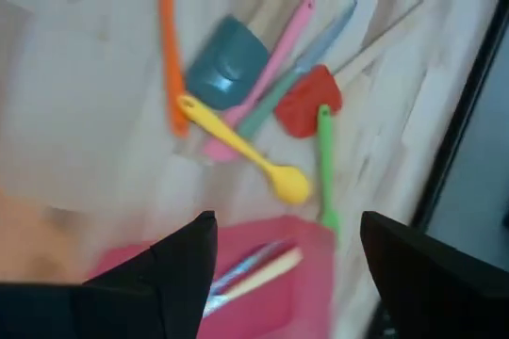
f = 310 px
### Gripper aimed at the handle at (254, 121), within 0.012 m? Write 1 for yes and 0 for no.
0

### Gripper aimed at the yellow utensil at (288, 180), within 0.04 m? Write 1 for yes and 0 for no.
0

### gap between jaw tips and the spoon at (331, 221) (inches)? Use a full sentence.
Measured from the fingertips, the spoon at (331, 221) is 12.7 in away.

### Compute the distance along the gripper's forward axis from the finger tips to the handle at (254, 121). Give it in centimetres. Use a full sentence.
The along-axis distance from the fingertips to the handle at (254, 121) works out to 24.0 cm.

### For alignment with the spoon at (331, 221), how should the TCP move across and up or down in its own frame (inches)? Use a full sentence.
To center the spoon at (331, 221) on the tool axis, the gripper moves 3.2 in right and 6.1 in down.

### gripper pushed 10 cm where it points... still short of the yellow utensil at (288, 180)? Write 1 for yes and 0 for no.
1

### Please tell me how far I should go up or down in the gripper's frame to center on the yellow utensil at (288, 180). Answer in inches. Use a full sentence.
In gripper coordinates, the vertical correction needed to align with the yellow utensil at (288, 180) is 3.3 in down.

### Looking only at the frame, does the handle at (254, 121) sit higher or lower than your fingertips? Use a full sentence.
In the frame, the handle at (254, 121) appears higher than the fingertips.

